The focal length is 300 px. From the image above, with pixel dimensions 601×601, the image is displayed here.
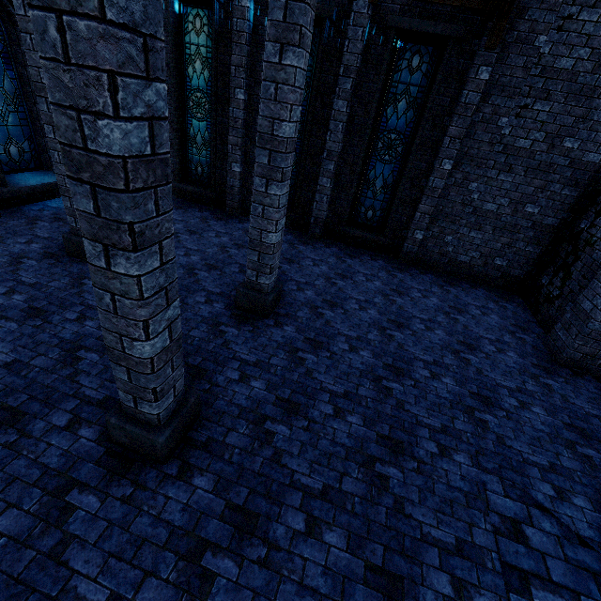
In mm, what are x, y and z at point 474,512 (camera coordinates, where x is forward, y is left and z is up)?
(3531, -2047, -2488)

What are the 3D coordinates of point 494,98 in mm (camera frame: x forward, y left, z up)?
(7031, -4537, 4735)

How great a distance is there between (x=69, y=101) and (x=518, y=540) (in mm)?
5619

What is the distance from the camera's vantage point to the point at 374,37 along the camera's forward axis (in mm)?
7270

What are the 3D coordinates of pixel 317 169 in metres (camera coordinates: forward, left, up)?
(9.10, -0.53, 3.97)

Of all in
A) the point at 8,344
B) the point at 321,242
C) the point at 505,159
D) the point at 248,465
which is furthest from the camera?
the point at 321,242

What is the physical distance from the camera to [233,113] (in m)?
8.75

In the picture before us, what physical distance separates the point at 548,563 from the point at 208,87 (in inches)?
482

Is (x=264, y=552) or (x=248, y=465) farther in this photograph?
(x=248, y=465)

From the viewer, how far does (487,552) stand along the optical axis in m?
3.21

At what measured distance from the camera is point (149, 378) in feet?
9.12

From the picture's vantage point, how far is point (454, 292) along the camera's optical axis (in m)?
8.35

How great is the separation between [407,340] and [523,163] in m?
5.56

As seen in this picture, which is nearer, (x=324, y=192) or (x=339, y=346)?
(x=339, y=346)

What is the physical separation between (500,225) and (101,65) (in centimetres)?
941

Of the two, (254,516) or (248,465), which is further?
(248,465)

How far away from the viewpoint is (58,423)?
3555 mm

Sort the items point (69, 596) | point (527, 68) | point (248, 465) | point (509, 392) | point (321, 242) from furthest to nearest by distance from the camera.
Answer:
1. point (321, 242)
2. point (527, 68)
3. point (509, 392)
4. point (248, 465)
5. point (69, 596)

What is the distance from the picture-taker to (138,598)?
2.49 meters

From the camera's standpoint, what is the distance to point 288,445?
12.5 feet

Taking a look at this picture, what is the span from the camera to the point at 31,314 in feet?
16.2

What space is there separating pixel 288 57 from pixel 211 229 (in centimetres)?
594

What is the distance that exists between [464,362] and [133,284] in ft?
19.3
